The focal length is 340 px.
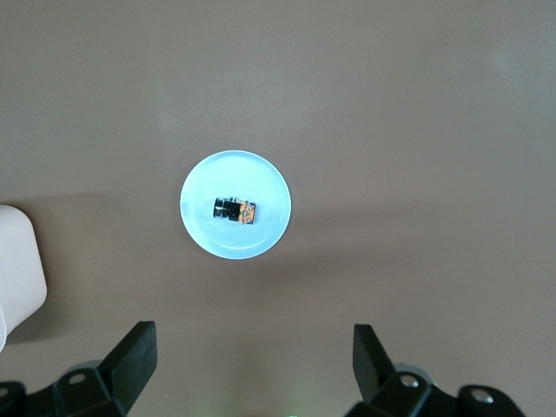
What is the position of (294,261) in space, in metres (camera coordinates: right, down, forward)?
(0.026, 0.091, 0.598)

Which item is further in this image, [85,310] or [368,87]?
[85,310]

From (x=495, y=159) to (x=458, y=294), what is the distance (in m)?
0.249

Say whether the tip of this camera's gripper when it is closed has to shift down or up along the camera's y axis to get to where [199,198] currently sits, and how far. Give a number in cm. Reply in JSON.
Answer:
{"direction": "up", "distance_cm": 7.9}

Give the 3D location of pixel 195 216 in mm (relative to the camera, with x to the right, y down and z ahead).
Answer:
(-145, 12, 573)

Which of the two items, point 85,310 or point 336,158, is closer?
point 336,158

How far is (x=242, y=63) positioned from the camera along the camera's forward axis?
53.9 centimetres

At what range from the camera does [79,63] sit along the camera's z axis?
1.756 ft

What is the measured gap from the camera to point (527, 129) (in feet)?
1.851

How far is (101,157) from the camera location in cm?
56.1

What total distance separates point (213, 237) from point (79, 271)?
0.251 m

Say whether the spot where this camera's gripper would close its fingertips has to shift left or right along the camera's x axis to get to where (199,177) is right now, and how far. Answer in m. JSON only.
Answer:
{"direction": "left", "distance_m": 0.124}

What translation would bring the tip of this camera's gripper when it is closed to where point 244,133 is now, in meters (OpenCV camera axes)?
(-0.048, -0.187, 0.395)

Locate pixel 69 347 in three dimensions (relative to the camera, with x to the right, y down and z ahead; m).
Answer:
(-0.393, 0.257, 0.620)

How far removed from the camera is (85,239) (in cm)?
58.5

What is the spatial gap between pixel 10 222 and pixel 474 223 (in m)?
0.770

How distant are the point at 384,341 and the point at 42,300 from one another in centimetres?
61.7

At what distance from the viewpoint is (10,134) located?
0.552 meters

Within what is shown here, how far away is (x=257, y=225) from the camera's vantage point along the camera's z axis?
1.902 ft

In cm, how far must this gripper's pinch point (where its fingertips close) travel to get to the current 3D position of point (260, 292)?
45.2

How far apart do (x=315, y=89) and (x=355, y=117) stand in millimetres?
81

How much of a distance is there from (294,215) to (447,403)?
0.485 meters

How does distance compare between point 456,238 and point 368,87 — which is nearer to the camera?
point 368,87

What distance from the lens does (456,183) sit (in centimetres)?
57.8

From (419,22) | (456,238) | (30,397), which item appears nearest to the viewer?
(30,397)

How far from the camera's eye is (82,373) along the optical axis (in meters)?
0.109

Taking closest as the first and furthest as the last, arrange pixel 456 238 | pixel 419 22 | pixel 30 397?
pixel 30 397 < pixel 419 22 < pixel 456 238
